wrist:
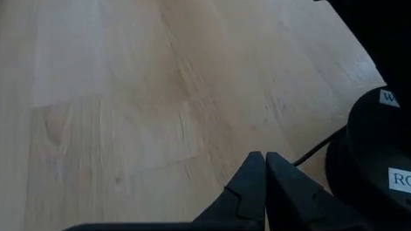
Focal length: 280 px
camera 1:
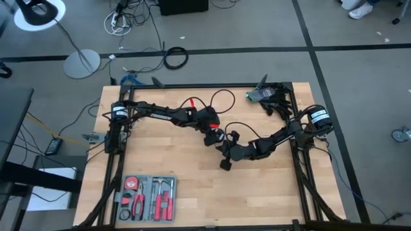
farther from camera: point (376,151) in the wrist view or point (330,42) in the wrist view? point (330,42) in the wrist view
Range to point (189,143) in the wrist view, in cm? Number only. 15.2
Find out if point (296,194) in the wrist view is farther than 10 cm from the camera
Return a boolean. False
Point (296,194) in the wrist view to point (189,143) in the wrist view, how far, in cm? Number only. 9.0
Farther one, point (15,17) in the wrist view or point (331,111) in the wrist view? point (15,17) in the wrist view
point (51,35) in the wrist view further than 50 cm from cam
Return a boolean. False
